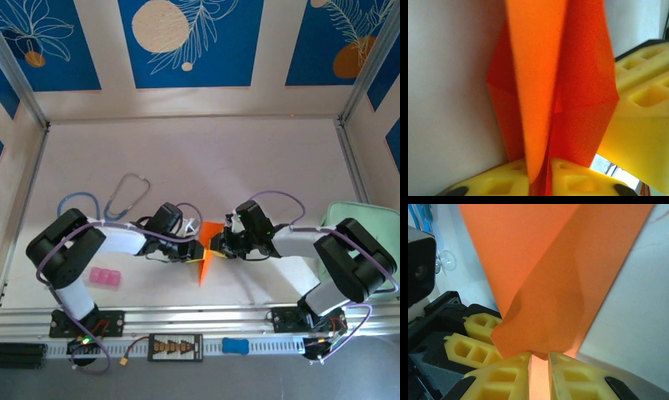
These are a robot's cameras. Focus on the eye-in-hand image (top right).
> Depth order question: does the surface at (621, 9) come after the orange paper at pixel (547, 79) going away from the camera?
Yes.
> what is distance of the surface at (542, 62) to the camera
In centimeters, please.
About 6.2 centimeters.
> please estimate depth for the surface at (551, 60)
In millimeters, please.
65 millimeters.
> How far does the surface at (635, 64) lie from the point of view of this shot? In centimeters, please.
It's about 9.6 centimeters away.
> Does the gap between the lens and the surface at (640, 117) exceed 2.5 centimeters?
Yes.
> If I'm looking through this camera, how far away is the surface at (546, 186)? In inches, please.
It's about 3.2 inches away.
